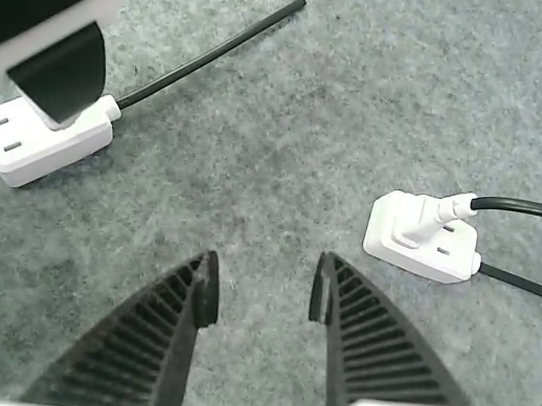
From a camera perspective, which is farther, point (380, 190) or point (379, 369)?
point (380, 190)

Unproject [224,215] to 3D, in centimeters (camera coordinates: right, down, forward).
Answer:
(-2.2, 0.6, 22.3)

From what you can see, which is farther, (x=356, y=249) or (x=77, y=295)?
(x=356, y=249)

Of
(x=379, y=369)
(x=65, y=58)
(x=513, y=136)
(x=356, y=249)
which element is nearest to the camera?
(x=379, y=369)

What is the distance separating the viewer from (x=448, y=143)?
0.269 meters

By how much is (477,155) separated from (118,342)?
0.779 ft

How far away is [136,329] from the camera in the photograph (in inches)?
3.86

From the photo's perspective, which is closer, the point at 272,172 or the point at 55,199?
the point at 55,199

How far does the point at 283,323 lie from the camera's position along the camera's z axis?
213 millimetres

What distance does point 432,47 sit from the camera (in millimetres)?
290

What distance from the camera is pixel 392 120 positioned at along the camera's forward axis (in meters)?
0.265

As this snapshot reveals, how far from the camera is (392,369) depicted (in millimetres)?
87

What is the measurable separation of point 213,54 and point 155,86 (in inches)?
1.46

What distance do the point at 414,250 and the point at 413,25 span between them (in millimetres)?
153

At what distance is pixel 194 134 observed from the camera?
0.232 metres

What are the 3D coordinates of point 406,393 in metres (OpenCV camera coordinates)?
(0.023, 0.032, 0.081)

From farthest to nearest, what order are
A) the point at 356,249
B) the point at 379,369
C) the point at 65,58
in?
the point at 356,249, the point at 65,58, the point at 379,369

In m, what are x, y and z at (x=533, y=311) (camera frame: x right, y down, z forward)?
(0.134, 0.055, 0.246)

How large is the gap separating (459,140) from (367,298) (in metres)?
0.193

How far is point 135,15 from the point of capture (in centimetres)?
24.6

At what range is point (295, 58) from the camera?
0.262 metres

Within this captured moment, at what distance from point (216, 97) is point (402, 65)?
0.116 meters

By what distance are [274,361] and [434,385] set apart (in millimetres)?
133
